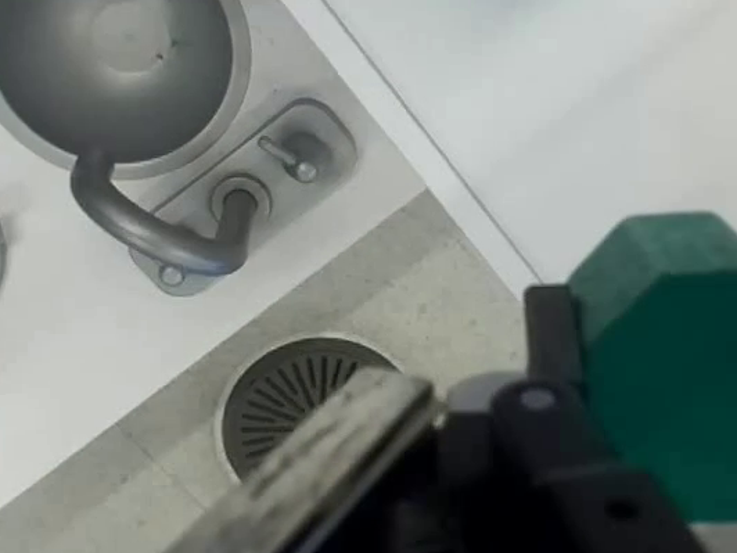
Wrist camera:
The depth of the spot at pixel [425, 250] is 116.5 centimetres.
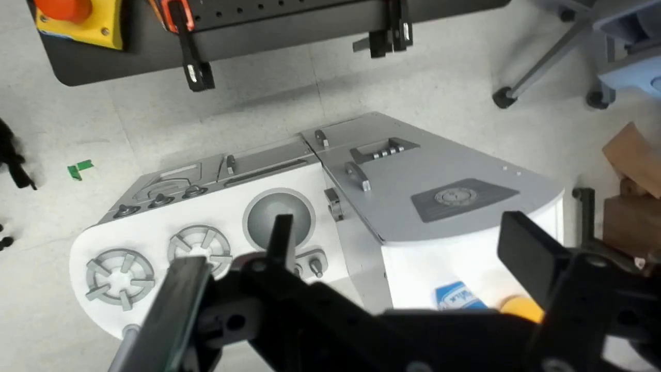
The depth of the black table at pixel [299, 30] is 49.1 centimetres.
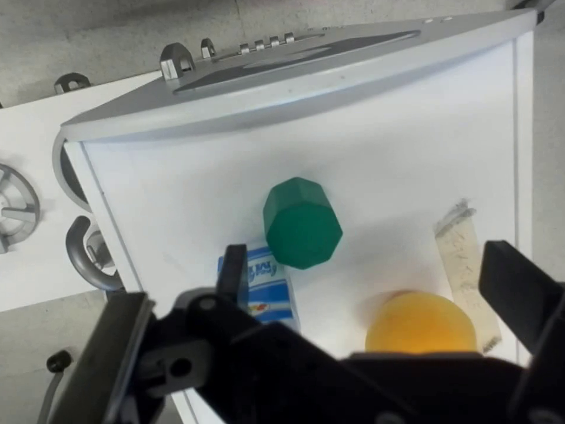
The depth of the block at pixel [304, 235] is 22.4 centimetres.
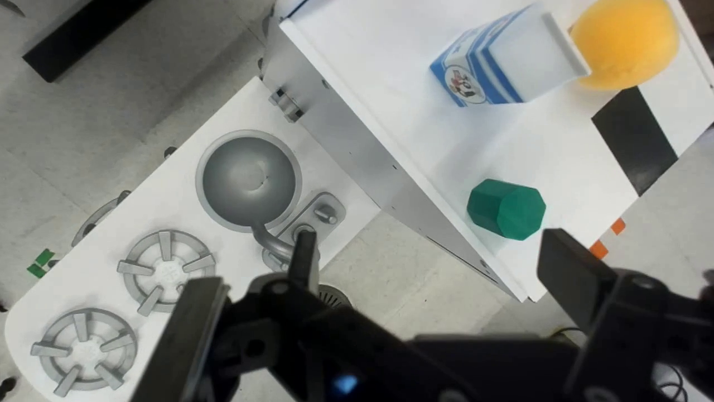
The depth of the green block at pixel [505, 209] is 27.6 centimetres.
